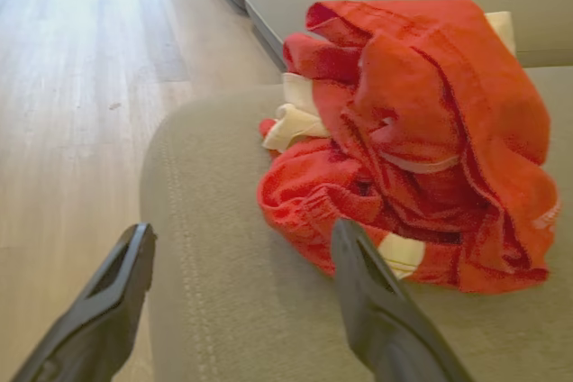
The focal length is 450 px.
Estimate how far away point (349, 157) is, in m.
0.28
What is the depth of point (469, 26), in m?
0.24
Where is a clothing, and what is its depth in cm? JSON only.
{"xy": [411, 146], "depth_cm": 23.8}
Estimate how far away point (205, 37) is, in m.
1.59
